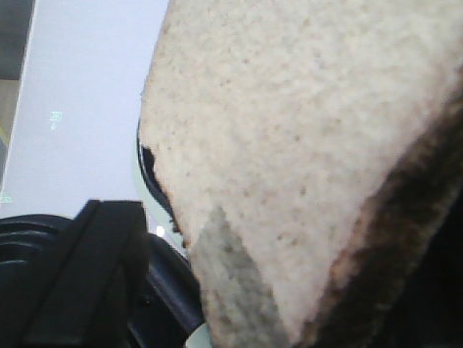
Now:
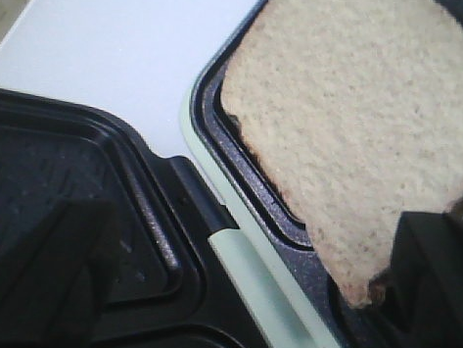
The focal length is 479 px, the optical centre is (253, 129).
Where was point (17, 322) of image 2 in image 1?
on the gripper
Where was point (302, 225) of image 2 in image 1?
hidden
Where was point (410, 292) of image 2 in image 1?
on the gripper
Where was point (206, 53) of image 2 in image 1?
hidden
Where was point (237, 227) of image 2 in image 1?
hidden
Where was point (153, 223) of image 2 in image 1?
out of view
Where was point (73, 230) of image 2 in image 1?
on the gripper
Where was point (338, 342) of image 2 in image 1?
out of view
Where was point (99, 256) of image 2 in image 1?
on the gripper
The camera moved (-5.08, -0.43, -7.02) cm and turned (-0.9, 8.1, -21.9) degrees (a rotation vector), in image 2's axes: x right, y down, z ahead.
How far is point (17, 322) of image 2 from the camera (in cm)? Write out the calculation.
Match in image 1: it moves with the camera, so can't triangulate
Estimated depth ≈ 6.9 cm
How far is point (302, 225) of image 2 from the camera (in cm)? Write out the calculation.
Match in image 1: hidden, so can't triangulate
Estimated depth ≈ 21.6 cm
